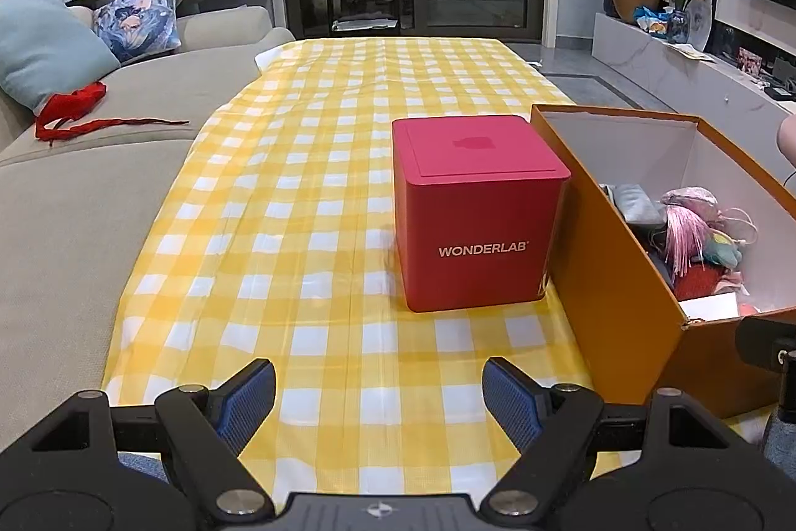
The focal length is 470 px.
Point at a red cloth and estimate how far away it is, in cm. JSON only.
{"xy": [63, 109], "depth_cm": 76.5}
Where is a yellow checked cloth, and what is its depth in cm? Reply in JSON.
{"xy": [267, 254], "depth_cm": 42.6}
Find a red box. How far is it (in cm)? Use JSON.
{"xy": [478, 184], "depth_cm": 29.3}
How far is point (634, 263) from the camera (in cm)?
23.5
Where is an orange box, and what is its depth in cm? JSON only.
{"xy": [637, 342], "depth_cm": 23.2}
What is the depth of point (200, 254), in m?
0.430
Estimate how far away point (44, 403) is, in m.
0.302
